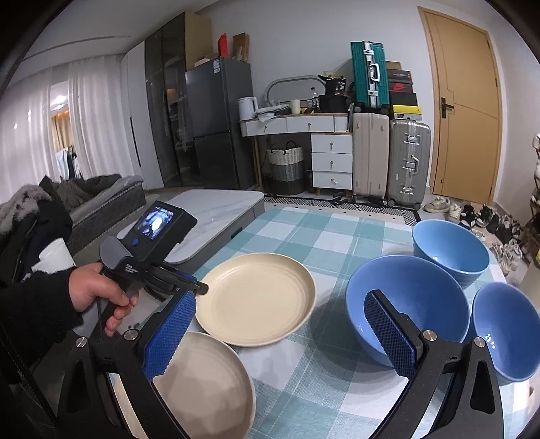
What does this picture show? It shows a black gripper over blue bowls and cream plates on a checkered surface in a lived-in room.
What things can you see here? I can see blue bowls, cream plates, suitcases, white drawers, a basket, shoes, a wooden door, dark tall furniture, a sofa, curtains and a hand holding a black device.
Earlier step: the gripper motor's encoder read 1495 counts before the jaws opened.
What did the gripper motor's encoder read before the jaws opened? It read 1495 counts.
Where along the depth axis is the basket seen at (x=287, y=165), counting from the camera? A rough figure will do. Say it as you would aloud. sixty-nine inches
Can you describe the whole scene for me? A hand-held gripper with black jaws reaches over a checkered surface holding cream plates and blue bowls. A hand grips a black device at the left. Behind are a low pale table, dark tall furniture, white drawers, stacked suitcases and a wooden door.
